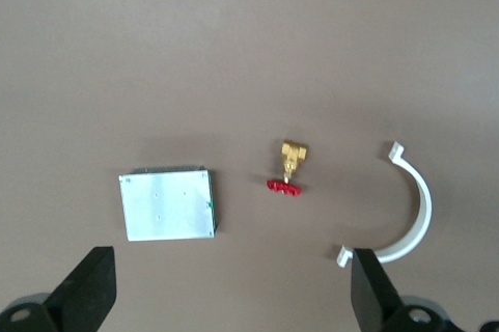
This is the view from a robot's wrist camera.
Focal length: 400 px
Measured across, the grey metal box at pixel (x=168, y=203) comes to 13.6 centimeters.
In the real scene, the grey metal box at pixel (x=168, y=203) and the red handle at pixel (x=283, y=188) are separated by 16.6 centimeters, point to point.
In this image, the depth of the red handle at pixel (x=283, y=188) is roughly 56.2 centimeters.
From the lens, the white curved clip at pixel (x=425, y=213) is about 56.8 centimeters away.
